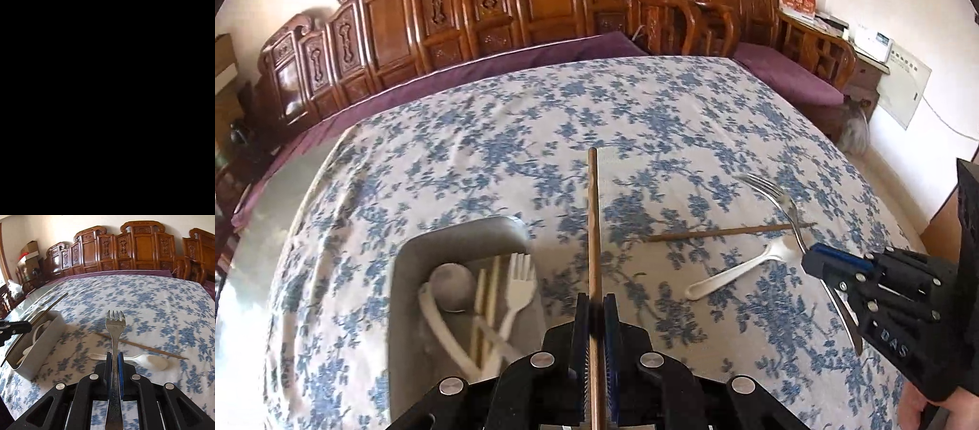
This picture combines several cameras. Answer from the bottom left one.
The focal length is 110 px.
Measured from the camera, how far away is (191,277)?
1.658ft

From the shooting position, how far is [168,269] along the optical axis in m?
0.947

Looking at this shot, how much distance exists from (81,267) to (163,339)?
4.944ft

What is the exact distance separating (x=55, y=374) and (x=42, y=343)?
0.258 ft

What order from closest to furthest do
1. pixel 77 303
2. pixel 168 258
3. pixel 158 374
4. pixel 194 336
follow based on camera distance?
1. pixel 158 374
2. pixel 194 336
3. pixel 77 303
4. pixel 168 258

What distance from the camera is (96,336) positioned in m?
0.260

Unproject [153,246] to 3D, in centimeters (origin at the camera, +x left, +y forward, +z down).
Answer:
(-48.3, 89.4, -84.6)

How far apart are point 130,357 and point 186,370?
0.374 feet

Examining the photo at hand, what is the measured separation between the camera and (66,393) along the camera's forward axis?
2.41 inches

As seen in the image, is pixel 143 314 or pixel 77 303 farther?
pixel 77 303

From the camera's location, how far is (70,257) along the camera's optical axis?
1.364m

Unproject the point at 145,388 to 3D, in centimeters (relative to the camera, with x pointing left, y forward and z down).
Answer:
(-2.6, 6.1, 4.5)

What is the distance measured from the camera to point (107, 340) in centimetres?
24.3

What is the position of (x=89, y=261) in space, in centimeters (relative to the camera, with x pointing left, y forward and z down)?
(24.5, 128.5, -82.5)

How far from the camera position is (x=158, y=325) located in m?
0.251

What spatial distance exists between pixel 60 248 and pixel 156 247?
140.9 centimetres

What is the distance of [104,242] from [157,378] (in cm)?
144.9

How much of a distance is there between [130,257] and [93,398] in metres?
1.314

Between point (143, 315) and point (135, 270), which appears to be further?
point (135, 270)

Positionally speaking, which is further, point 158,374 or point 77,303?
point 77,303

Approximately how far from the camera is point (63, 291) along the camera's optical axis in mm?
594

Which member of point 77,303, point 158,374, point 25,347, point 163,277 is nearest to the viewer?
point 158,374

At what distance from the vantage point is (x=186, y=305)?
28.9 centimetres
